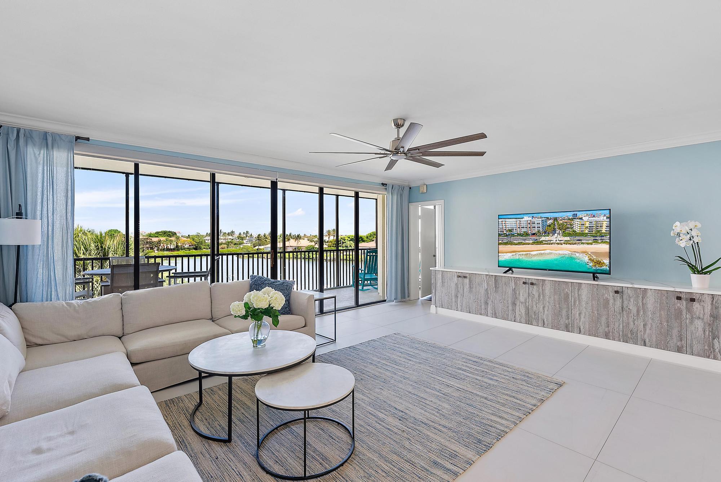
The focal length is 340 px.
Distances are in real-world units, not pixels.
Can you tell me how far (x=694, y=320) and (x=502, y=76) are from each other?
10.9 ft

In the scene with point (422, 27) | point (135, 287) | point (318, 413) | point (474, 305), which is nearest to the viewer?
point (422, 27)

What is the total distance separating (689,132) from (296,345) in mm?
4674

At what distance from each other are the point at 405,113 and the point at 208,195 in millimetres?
2934

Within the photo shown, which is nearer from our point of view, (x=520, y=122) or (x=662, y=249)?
(x=520, y=122)

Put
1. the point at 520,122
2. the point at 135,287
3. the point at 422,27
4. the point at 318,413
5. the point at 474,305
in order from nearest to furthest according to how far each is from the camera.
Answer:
1. the point at 422,27
2. the point at 318,413
3. the point at 520,122
4. the point at 135,287
5. the point at 474,305

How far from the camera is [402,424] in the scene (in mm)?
2455

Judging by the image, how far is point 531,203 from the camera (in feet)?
17.0

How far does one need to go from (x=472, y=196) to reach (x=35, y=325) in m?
5.81

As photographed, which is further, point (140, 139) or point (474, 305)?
point (474, 305)

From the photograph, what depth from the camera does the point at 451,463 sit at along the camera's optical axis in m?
2.03

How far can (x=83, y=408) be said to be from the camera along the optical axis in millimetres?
1807

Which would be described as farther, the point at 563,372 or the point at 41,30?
the point at 563,372

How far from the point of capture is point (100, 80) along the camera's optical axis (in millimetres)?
2418

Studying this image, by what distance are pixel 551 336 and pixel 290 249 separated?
13.1 ft

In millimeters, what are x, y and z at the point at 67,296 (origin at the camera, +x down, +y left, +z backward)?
(547, 2919, -3350)

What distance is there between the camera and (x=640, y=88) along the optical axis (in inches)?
100

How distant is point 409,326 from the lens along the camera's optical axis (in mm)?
5004

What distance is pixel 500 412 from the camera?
2.61m

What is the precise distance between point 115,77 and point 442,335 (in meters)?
4.34

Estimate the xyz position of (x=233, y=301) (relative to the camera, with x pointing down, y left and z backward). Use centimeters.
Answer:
(70, 146, -387)

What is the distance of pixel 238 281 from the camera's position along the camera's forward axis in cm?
405

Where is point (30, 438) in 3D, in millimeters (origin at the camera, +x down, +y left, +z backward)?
(918, 1532, -1562)
